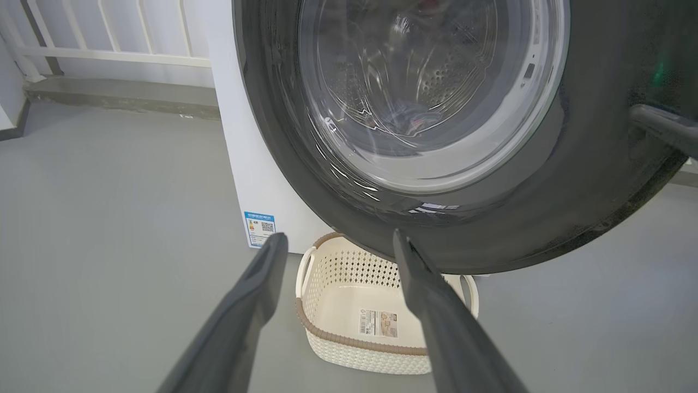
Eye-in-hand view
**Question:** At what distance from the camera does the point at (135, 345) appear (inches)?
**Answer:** About 17.1 inches.

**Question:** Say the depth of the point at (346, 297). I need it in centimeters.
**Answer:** About 54.7 centimeters from the camera.

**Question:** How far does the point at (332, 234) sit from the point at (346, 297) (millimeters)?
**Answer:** Around 143 millimeters, point to point.

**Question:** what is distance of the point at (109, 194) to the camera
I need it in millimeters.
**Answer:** The depth is 726 millimeters.

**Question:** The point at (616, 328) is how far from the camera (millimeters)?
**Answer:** Its depth is about 538 millimeters.

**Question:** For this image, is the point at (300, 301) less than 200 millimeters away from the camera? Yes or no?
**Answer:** no

